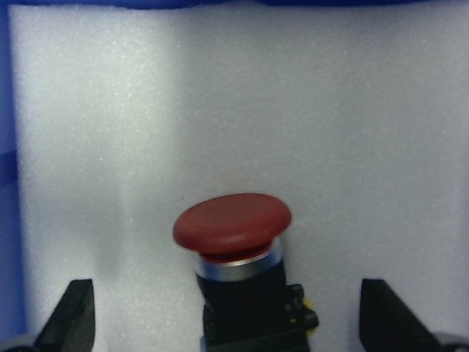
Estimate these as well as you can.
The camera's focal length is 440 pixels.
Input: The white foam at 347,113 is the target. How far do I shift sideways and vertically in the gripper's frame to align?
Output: 4.2 cm right; 6.4 cm up.
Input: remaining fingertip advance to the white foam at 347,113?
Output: Roughly 0.6 cm.
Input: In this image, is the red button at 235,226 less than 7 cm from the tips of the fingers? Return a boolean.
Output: True
